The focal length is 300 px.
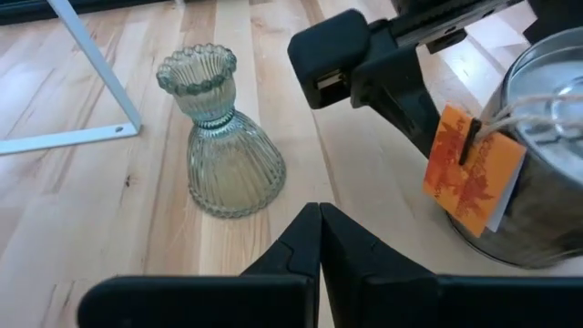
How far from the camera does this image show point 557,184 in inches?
4.29

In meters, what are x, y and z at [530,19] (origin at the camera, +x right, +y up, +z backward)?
(0.262, 0.163, -0.323)

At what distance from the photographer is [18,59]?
1.231 feet

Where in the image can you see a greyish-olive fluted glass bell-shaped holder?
[221,145]

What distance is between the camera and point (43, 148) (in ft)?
0.86

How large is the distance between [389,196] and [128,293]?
0.19 m

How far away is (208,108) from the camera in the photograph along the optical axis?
154 mm

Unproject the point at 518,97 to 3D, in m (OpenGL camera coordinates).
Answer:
(0.097, 0.030, -0.126)

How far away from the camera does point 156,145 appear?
0.829 feet

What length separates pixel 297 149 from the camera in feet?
0.77

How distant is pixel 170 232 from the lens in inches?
7.82

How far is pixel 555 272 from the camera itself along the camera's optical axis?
161 mm

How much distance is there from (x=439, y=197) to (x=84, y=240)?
0.23m

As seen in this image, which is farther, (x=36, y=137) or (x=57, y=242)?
(x=36, y=137)

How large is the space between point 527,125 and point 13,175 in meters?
0.35

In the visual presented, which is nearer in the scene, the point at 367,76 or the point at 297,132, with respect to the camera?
the point at 367,76

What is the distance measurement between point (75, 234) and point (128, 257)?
0.163ft
